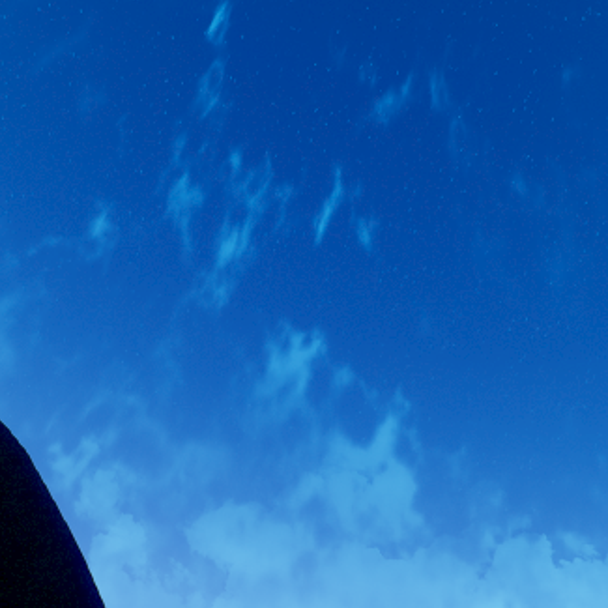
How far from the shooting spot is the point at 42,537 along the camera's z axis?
11781mm

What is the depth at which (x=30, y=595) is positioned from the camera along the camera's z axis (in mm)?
10499

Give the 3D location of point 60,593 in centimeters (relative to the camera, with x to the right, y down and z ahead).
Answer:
(-499, 599, 1103)

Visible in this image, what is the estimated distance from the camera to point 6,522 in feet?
37.2

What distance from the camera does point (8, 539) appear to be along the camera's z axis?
1107cm

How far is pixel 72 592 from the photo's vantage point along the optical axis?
1129 centimetres

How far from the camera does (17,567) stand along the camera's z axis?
35.3 feet

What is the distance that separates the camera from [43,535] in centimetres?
1186

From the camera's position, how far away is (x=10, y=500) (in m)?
11.8

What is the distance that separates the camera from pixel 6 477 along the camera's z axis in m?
12.2
